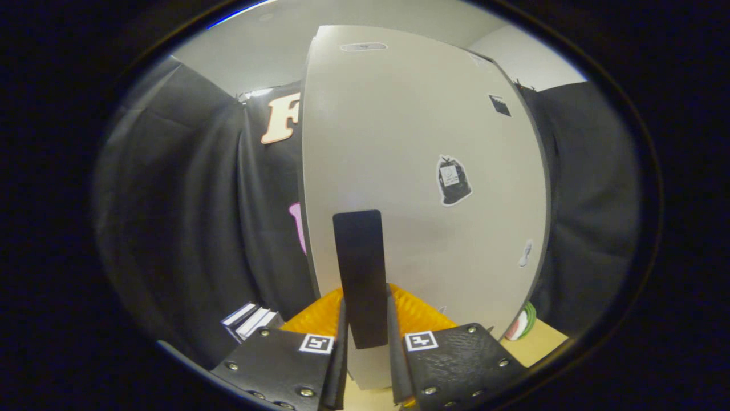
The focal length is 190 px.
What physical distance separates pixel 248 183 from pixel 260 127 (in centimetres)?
34.8

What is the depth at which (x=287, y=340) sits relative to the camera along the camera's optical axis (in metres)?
0.061

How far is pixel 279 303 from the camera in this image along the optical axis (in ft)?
2.064

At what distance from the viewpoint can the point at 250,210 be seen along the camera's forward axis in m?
0.660

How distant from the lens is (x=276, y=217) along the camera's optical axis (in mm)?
669

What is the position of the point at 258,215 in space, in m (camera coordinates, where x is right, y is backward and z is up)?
(-0.449, -0.661, -0.012)

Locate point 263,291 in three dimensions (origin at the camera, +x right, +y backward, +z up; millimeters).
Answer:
(-444, -627, -376)

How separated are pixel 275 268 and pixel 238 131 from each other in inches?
30.68

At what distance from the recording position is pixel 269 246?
65.2 centimetres

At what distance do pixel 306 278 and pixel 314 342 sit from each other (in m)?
0.666

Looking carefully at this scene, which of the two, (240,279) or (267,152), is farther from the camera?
(267,152)

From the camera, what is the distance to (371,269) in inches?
4.94

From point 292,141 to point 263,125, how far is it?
237 millimetres

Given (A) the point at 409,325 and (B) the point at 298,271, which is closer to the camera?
(A) the point at 409,325

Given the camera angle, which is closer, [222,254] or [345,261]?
[345,261]

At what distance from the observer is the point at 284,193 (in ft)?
2.240

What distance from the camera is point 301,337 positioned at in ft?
0.216
